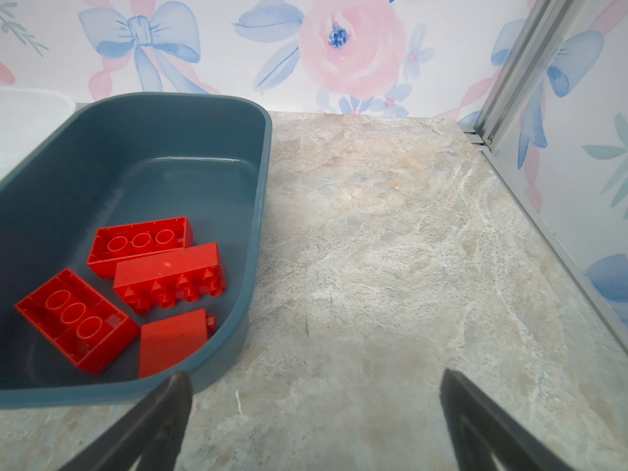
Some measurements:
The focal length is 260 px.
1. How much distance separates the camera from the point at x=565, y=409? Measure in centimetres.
about 16.8 centimetres
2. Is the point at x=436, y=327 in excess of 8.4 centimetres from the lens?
yes
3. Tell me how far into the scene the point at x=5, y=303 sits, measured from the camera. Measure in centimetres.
about 16.0 centimetres
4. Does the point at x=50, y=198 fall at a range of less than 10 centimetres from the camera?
no
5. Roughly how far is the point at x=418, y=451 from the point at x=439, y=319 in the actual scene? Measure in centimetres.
about 8.2 centimetres
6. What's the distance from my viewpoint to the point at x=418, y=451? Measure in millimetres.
about 150 millimetres
